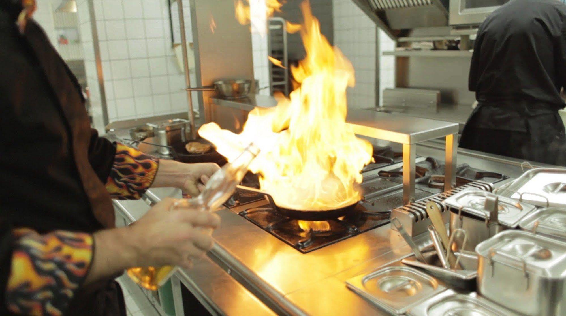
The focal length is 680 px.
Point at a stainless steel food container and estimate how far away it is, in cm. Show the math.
Location: (480, 217)
Edge pixels: (450, 216), (535, 208)
Apparent span = √((535 - 450)² + (216 - 208)²) = 85 px
Actual span ≈ 20.6 cm
Distance = focal length × actual span / apparent span = 680 × 20.6 / 85 = 164.8 cm
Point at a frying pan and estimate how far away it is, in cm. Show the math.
Location: (305, 212)
Edge pixels: (238, 187), (352, 210)
Apparent span = √((352 - 238)² + (210 - 187)²) = 116 px
Actual span ≈ 32.0 cm
Distance = focal length × actual span / apparent span = 680 × 32.0 / 116 = 187.6 cm
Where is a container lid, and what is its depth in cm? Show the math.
Location: (479, 201)
Edge pixels: (446, 199), (532, 210)
Apparent span = √((532 - 446)² + (210 - 199)²) = 87 px
Actual span ≈ 21.3 cm
Distance = focal length × actual span / apparent span = 680 × 21.3 / 87 = 166.5 cm
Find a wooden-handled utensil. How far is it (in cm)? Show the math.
Location: (440, 229)
Edge pixels: (429, 201), (454, 266)
Apparent span = √((454 - 429)² + (266 - 201)²) = 70 px
Actual span ≈ 17.3 cm
Distance = focal length × actual span / apparent span = 680 × 17.3 / 70 = 168.1 cm
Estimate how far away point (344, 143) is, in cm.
219.2
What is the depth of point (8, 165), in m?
1.313
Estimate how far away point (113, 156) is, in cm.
167.5
